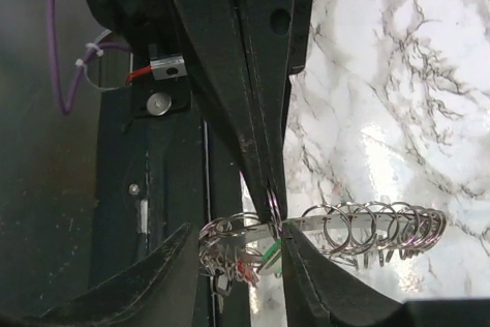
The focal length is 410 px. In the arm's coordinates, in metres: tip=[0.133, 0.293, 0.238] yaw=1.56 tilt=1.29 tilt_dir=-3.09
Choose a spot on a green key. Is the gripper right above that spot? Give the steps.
Green key: at (272, 258)
Where the gripper would land: (260, 257)
Gap right in the picture ≈ 0.005 m
Gap up in the picture ≈ 0.000 m
Picture right, in the arm's axes = (cos(yaw), sin(yaw)) = (cos(1.56), sin(1.56)) = (0.011, 1.000)
Picture up, in the arm's axes = (-sin(yaw), cos(yaw)) = (-1.000, 0.011)
Move = gap right × picture right + gap up × picture up = 0.005 × (0.011, 1.000) + 0.000 × (-1.000, 0.011) = (0.000, 0.005) m
New position = tip + move = (0.133, 0.293) + (0.000, 0.005) = (0.133, 0.298) m
Length of the move = √(0.000² + 0.005²) = 0.005 m
Lined up (within 0.02 m)? 0.005 < 0.02, so yes
